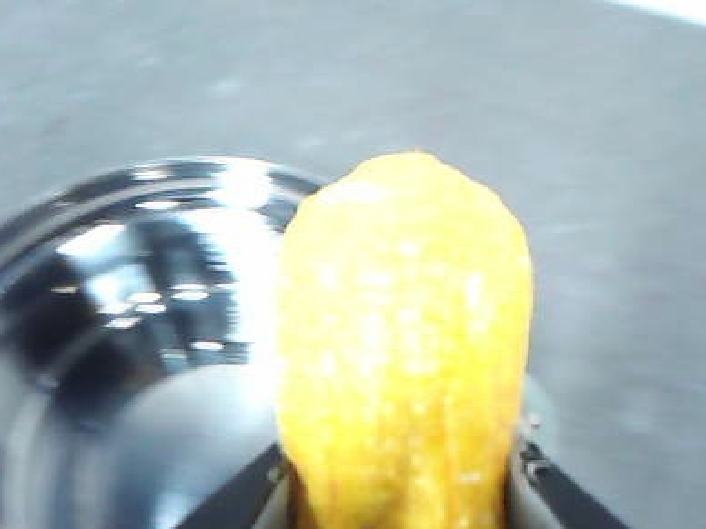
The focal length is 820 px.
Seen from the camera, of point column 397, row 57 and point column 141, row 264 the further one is point column 397, row 57.
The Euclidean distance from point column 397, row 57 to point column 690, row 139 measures 23 cm.
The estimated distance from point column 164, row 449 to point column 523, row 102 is 36 cm.
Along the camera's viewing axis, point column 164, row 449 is 43 cm out.
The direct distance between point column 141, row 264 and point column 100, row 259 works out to 2 cm.
